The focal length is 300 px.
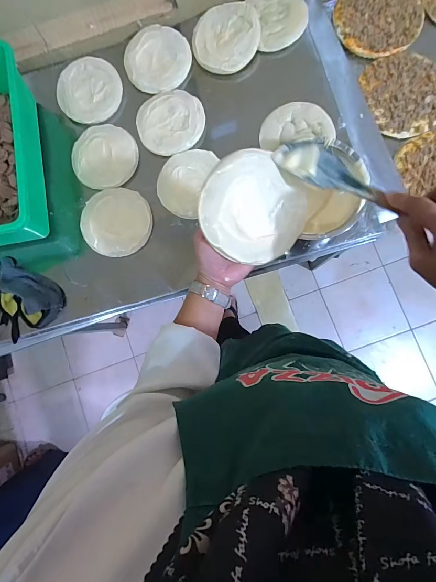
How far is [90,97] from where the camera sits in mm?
704

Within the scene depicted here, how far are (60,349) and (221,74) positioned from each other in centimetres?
135.2

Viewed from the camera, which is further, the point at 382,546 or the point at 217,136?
the point at 217,136

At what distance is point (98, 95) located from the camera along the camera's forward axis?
704mm

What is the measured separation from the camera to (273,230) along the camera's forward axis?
1.371 feet

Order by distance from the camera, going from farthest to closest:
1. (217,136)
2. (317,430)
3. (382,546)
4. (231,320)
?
(231,320) > (217,136) > (317,430) > (382,546)

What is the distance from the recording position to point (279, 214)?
417mm

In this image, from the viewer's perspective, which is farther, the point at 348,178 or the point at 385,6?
the point at 385,6

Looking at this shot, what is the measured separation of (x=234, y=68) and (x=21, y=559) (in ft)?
2.698

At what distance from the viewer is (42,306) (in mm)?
622

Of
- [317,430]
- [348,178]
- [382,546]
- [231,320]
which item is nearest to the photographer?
[382,546]

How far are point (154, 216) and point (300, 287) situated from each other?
0.931 metres

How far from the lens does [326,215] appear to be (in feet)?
1.931

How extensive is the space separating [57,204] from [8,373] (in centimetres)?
117.4

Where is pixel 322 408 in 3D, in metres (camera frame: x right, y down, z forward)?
(0.076, 0.085, 0.221)

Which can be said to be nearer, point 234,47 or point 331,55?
point 234,47

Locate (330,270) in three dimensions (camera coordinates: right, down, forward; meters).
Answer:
(0.517, -0.093, 1.401)

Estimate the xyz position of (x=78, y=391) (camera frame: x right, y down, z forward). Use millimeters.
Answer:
(-682, 490, 1488)

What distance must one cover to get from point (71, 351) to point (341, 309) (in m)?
1.296

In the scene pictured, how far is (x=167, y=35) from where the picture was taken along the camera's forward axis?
69.1cm

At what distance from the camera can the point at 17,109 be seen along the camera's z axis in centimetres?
58.4

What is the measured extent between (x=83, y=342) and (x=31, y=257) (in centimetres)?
87.5

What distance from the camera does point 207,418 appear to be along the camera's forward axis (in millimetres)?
242
